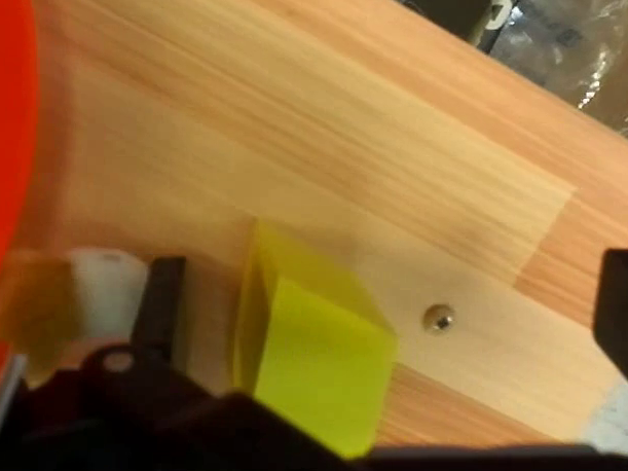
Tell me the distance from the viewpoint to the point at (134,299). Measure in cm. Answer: It's roughly 16.7 cm from the lens.
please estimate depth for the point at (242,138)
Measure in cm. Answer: Maybe 18.2 cm.
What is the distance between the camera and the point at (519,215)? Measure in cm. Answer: 19.9 cm, roughly.
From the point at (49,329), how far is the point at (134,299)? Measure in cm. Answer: About 2.0 cm.
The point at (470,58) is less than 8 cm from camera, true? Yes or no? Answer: No.
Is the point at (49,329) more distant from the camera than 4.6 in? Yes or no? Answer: Yes.
